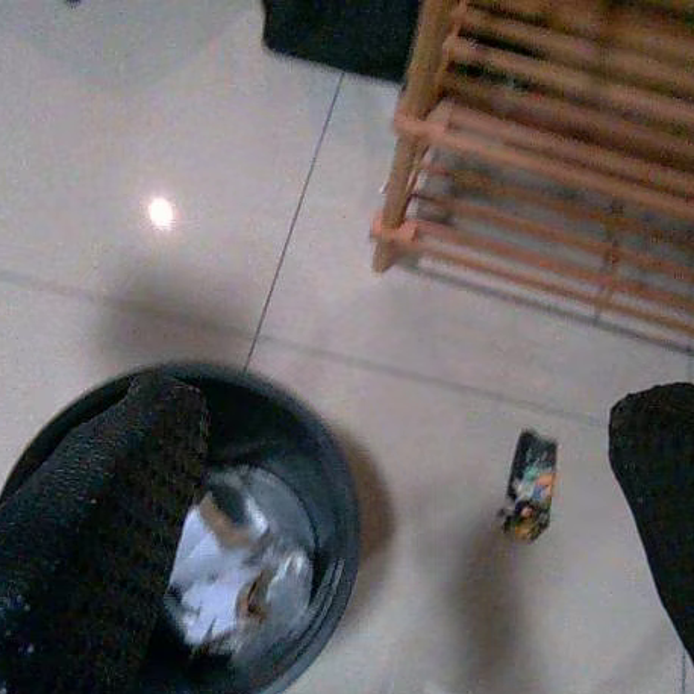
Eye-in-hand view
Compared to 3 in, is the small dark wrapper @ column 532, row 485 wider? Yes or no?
no

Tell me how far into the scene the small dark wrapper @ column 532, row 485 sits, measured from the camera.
The small dark wrapper @ column 532, row 485 sits about 66.8 cm away.

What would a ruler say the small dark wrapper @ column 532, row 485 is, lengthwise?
Roughly 11.6 cm at its longest.

